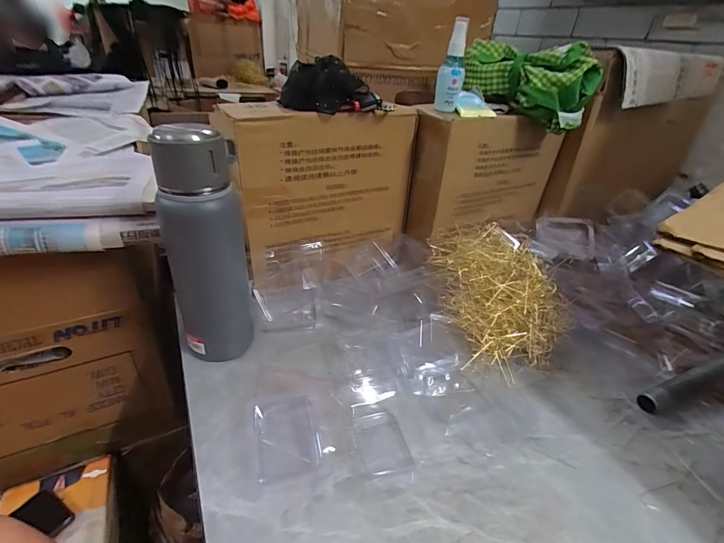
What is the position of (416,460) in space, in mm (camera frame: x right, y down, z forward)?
(55, 193, 373)

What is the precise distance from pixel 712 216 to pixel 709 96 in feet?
1.736

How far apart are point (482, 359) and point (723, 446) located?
279mm

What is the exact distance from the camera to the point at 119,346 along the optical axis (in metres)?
0.592

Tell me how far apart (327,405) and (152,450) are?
0.536 m

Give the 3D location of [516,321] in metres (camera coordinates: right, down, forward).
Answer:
(0.200, 0.065, 0.473)

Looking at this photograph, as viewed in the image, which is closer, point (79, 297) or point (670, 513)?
point (670, 513)

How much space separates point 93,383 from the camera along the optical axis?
1.989ft

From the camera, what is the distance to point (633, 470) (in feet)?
1.260

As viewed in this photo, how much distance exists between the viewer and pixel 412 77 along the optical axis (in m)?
0.733

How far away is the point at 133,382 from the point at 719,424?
0.856m

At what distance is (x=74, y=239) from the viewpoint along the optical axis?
0.410 m

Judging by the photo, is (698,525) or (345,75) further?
(345,75)

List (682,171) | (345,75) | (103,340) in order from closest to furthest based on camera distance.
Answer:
(345,75) → (103,340) → (682,171)

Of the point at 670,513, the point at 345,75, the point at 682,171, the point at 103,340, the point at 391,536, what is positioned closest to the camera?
the point at 391,536

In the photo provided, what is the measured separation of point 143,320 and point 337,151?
0.412 meters

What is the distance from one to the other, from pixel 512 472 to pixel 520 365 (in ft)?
0.470

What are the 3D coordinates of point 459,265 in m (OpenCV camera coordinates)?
(0.136, -0.008, 0.506)

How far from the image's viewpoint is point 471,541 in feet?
1.040

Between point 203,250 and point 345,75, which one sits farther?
point 345,75

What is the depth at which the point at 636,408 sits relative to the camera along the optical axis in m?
0.453

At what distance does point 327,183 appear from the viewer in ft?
1.796

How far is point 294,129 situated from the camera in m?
0.476
